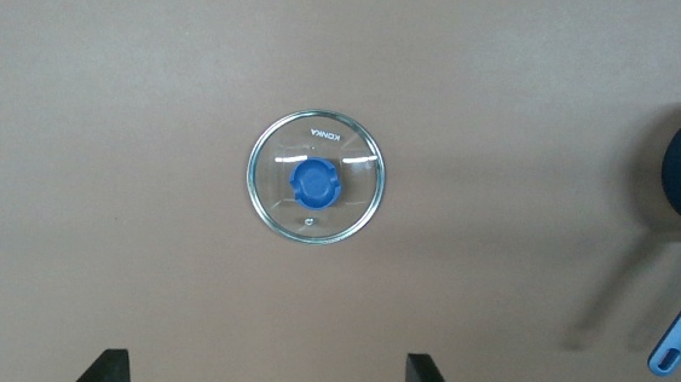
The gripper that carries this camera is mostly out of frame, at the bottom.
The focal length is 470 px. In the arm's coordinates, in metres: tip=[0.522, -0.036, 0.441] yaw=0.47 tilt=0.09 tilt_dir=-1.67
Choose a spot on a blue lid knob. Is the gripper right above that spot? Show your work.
Blue lid knob: pixel (313, 180)
Going straight down, the gripper lands at: (304, 203)
Error right in the image ~ 0.011 m
Error up in the image ~ 0.027 m
Image right, in the arm's axes = (cos(yaw), sin(yaw)) = (cos(0.47), sin(0.47)) = (0.892, 0.453)
Image up, in the arm's axes = (-sin(yaw), cos(yaw)) = (-0.453, 0.892)
Move = error right * image right + error up * image up = 0.011 * (0.892, 0.453) + 0.027 * (-0.453, 0.892) = (-0.002, 0.029) m
Target = tip + move = (0.522, -0.036) + (-0.002, 0.029) = (0.520, -0.007) m
Length of the move = sqrt((-0.002)**2 + 0.029**2) = 0.029 m
Lined up (within 0.02 m)? 0.029 >= 0.02, so no
